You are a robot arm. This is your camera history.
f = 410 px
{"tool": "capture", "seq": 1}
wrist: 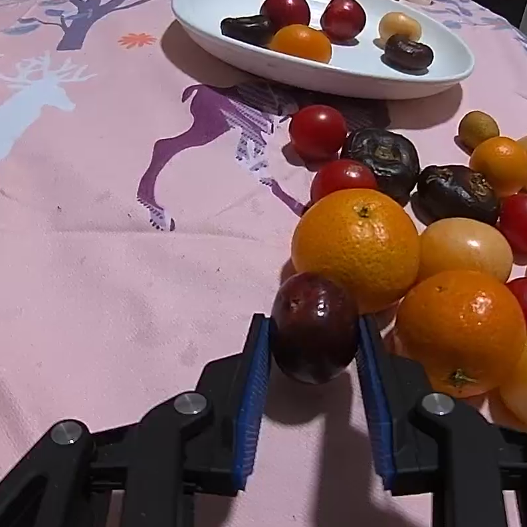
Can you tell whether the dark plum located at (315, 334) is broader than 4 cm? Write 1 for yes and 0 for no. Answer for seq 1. 0
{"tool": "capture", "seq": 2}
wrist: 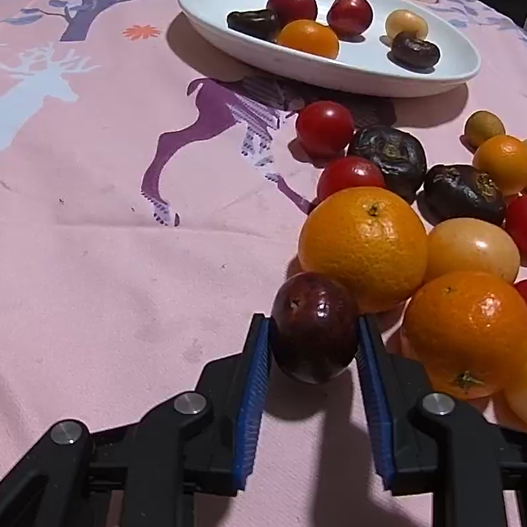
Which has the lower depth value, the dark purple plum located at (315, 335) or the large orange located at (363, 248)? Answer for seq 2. dark purple plum
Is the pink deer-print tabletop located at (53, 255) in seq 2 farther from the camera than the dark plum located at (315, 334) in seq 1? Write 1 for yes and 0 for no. 1
